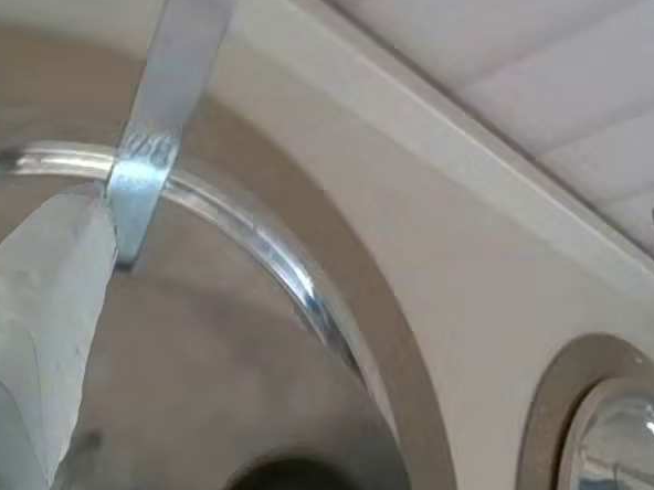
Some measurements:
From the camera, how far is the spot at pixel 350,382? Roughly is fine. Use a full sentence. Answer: From where the picture was taken, the spot at pixel 350,382 is about 0.30 m away.
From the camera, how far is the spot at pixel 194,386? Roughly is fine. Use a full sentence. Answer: From where the picture was taken, the spot at pixel 194,386 is about 0.25 m away.
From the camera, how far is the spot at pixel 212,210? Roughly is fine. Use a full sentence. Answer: From where the picture was taken, the spot at pixel 212,210 is about 0.28 m away.
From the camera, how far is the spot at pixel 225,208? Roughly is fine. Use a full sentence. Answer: From where the picture was taken, the spot at pixel 225,208 is about 0.29 m away.
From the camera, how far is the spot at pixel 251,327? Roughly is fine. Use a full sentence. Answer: From where the picture was taken, the spot at pixel 251,327 is about 0.28 m away.
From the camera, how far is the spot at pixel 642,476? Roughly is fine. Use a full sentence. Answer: From where the picture was taken, the spot at pixel 642,476 is about 0.45 m away.
